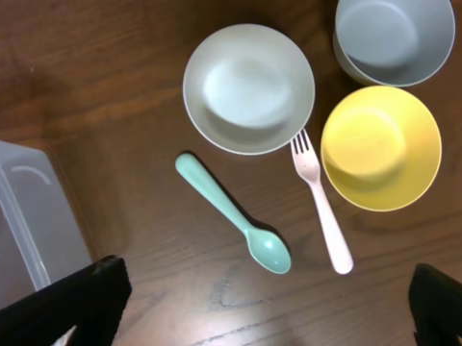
Q1. If the fork at 302,152 is tapped gently on its right side as the camera sees it, so it shifts a bit, are the yellow cup at 381,135 and the fork at 302,152 further apart or closer together afterwards?
A. further apart B. closer together
A1. A

Q2. Which side edge of the image is the yellow cup at 381,135 not nearer to than the fork at 302,152, right or left?
A. right B. left
A2. B

